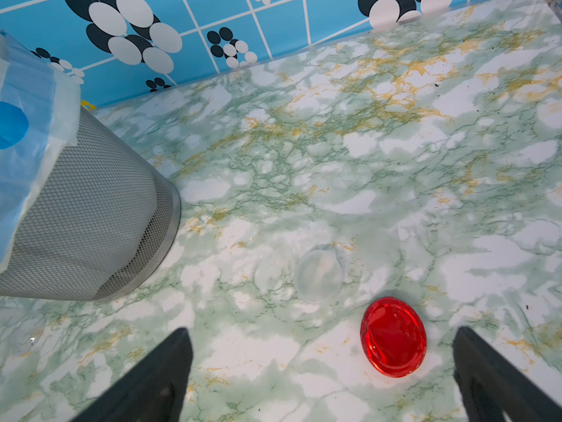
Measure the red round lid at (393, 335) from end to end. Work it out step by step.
Physical span ≈ 6.0 cm
Endpoints: (364, 351), (421, 322)
Span in pixels = sqrt((421 - 364)^2 + (351 - 322)^2) = 64 px
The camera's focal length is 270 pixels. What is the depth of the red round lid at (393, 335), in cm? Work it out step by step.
Distance = focal length * physical span / span in pixels = 270 * 6.0 / 64 = 25.3 cm
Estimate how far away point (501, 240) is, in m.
0.29
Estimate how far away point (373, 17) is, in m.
0.50
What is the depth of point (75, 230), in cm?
27.2
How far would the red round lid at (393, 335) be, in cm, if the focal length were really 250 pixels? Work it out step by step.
Distance = focal length * physical span / span in pixels = 250 * 6.0 / 64 = 23.4 cm
